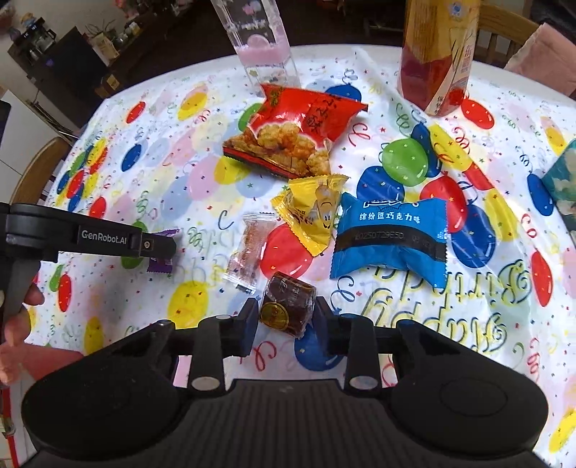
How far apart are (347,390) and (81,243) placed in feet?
0.42

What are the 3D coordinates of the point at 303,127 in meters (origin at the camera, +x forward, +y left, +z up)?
(0.192, -0.014, 0.085)

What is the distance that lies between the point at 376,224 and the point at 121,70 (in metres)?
2.67

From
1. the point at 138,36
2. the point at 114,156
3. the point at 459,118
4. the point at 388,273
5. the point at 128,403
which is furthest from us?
the point at 138,36

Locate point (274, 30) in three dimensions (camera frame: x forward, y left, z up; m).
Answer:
(0.195, 0.009, 0.196)

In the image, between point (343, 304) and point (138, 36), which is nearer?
point (343, 304)

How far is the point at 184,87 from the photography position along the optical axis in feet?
1.13

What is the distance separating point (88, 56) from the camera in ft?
4.36

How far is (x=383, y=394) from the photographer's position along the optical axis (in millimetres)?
54

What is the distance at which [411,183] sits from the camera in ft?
0.68

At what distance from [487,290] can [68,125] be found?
2.74 meters

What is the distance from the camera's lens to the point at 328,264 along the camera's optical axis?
204mm

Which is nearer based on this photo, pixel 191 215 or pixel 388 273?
pixel 388 273

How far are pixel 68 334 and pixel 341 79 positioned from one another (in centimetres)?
45.9

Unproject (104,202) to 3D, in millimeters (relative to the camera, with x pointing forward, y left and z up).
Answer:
(297, 238, 49)

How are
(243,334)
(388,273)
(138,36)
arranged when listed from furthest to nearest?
(138,36), (388,273), (243,334)

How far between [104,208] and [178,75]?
0.832 ft

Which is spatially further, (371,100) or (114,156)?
(114,156)

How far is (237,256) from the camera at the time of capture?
223 millimetres

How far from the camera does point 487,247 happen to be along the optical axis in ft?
0.55

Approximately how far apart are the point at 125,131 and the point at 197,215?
9.53 inches

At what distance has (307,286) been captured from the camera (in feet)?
0.48

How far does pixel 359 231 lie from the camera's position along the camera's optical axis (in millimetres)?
181
